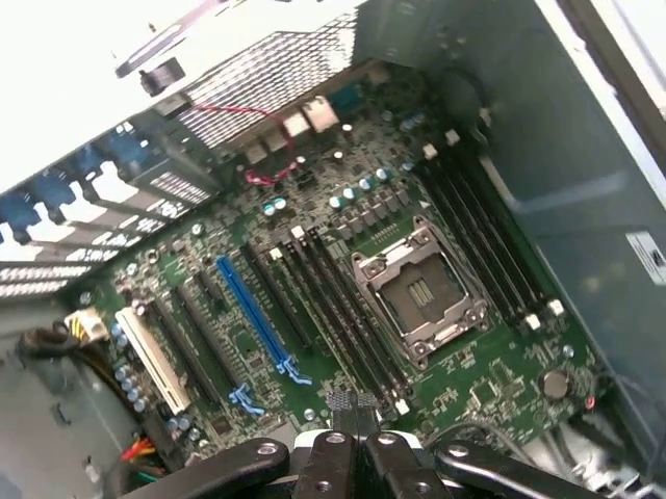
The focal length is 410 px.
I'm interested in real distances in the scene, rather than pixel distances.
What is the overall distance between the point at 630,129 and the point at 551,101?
0.05m

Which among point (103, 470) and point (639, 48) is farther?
point (103, 470)

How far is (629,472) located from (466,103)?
31.4 centimetres

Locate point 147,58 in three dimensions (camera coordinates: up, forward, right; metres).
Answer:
(0.124, 0.257, -0.117)

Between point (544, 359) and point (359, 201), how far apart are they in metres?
0.19

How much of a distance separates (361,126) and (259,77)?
11.2 centimetres

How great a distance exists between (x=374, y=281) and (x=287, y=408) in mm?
118

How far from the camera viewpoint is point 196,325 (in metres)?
0.30

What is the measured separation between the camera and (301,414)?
31.3cm

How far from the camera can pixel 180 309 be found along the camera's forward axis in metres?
0.31

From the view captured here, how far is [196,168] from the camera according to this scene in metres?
0.25

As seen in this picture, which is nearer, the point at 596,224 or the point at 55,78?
the point at 596,224

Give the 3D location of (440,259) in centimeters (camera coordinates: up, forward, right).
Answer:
(-0.4, 31.5, 8.3)

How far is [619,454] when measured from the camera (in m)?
0.33

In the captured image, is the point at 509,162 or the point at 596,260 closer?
the point at 596,260

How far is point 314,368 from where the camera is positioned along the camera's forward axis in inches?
12.38

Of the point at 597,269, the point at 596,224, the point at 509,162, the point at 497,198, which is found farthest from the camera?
the point at 497,198

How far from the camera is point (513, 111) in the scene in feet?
0.82

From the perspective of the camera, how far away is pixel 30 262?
0.762ft

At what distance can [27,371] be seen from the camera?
250 mm

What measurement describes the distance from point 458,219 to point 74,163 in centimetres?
25.4

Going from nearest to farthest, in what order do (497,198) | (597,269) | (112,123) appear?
(112,123), (597,269), (497,198)

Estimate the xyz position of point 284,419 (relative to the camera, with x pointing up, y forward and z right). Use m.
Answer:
(-0.127, 0.313, -0.036)
